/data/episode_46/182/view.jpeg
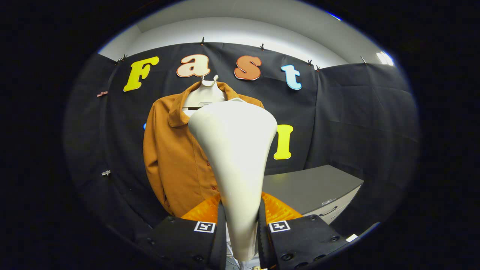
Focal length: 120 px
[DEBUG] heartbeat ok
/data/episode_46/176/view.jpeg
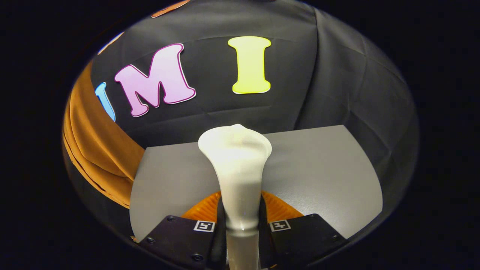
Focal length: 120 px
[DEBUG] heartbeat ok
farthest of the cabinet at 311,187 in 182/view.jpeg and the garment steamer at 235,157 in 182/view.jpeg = the cabinet
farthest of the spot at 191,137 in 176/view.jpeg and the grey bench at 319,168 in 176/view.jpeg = the spot at 191,137 in 176/view.jpeg
